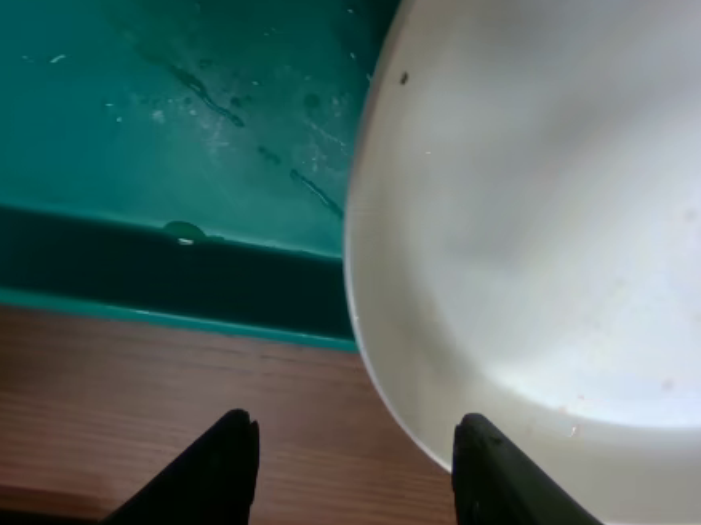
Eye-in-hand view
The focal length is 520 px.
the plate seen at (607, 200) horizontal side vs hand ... Right
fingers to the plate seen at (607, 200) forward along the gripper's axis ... 0.036 m
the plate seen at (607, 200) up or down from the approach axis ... Up
